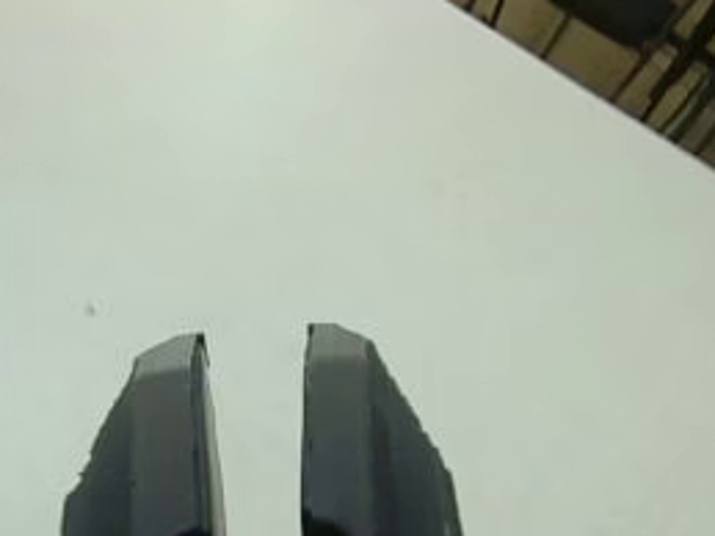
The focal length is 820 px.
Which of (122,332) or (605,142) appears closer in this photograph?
(122,332)

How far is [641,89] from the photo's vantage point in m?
2.44

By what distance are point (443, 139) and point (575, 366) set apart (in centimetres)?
15.6

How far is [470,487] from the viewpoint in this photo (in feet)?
0.83

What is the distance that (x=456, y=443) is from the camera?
0.27 metres

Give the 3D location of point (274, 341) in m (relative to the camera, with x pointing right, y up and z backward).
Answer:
(-0.028, -0.024, -0.271)

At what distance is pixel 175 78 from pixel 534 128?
0.21 meters

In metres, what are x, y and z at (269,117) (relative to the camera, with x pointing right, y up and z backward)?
(-0.041, 0.068, -0.387)

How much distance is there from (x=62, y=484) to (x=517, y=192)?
290 mm

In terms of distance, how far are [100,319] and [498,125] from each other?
0.29m

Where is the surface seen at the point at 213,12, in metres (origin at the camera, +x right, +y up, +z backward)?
(-0.077, 0.133, -0.450)

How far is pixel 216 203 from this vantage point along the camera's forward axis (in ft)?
1.05

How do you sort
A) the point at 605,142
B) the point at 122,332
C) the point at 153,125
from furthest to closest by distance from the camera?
the point at 605,142, the point at 153,125, the point at 122,332

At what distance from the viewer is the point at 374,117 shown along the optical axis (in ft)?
1.41

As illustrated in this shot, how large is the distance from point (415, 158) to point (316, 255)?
0.11 m

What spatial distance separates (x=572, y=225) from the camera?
42.0 centimetres

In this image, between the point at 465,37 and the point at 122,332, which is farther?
the point at 465,37

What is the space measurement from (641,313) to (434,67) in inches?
7.99

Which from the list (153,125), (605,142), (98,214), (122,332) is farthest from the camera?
(605,142)

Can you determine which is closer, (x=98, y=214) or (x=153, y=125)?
(x=98, y=214)

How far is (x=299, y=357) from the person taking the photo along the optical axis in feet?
0.89

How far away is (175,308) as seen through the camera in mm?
263

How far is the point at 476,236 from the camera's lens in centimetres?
37.6
